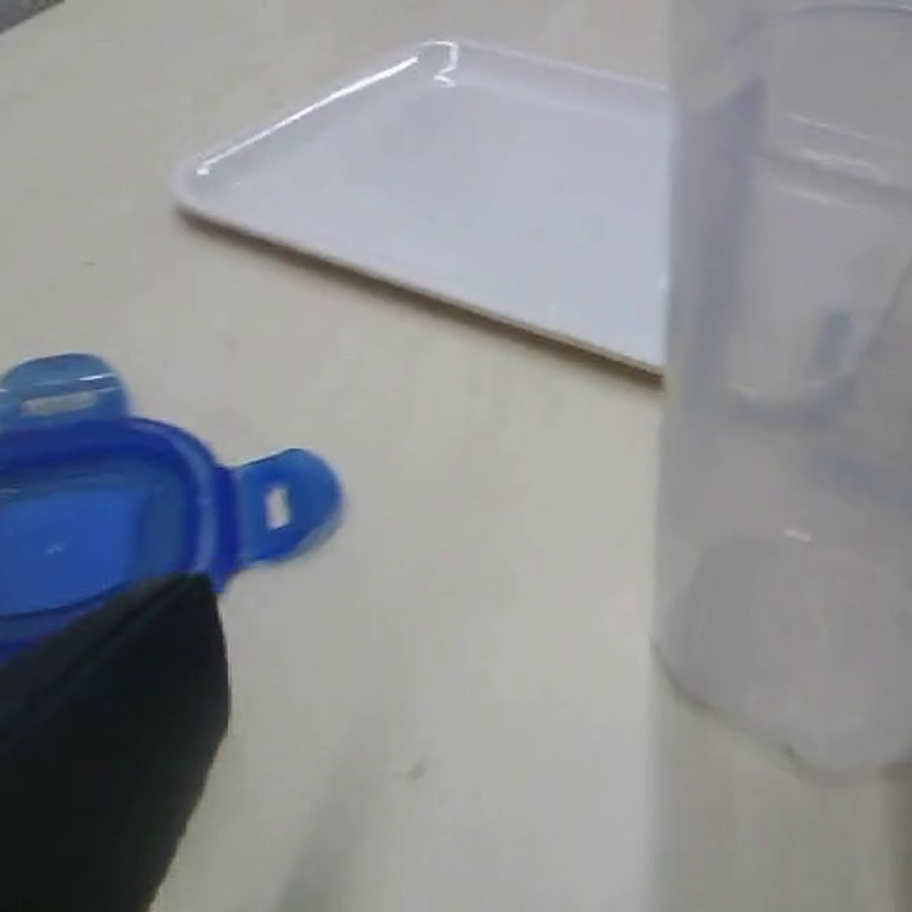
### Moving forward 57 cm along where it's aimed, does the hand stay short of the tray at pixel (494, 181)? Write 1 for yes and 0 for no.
0

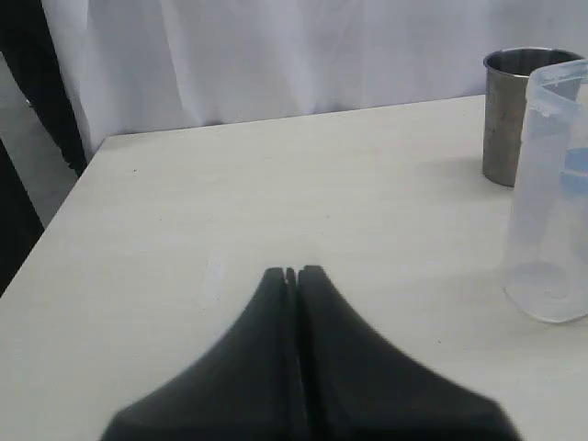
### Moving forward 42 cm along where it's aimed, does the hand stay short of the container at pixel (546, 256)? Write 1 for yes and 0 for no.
0

